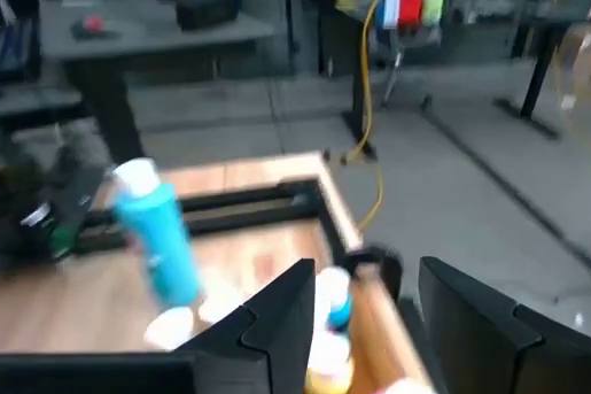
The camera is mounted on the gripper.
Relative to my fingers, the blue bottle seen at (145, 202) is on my left.
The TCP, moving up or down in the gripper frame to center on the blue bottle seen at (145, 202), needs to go 55mm down.
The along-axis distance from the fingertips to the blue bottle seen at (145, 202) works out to 208mm.
